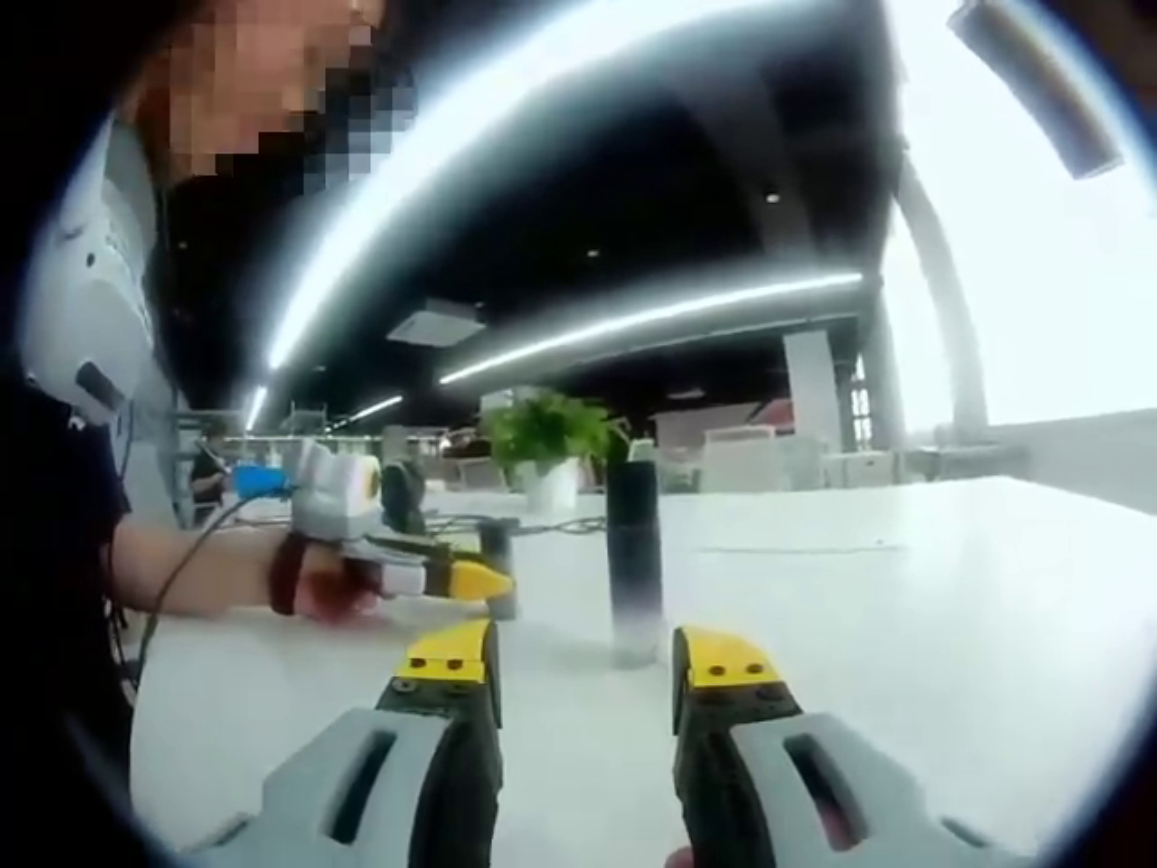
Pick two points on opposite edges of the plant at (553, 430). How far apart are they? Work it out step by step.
Actual size ~ 18.1 cm
Edges: (544, 391), (561, 461)
Size in the image = sqrt((561 - 544)**2 + (461 - 391)**2) = 72 px
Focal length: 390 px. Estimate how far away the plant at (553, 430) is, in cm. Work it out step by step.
Depth = focal length * actual size / size in the image = 390 * 18.1 / 72 = 98.0 cm
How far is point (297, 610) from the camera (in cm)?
22.5
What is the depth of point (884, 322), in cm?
321.6
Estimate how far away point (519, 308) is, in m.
4.090
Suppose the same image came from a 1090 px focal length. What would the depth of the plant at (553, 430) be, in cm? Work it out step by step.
Depth = focal length * actual size / size in the image = 1090 * 18.1 / 72 = 274.0 cm
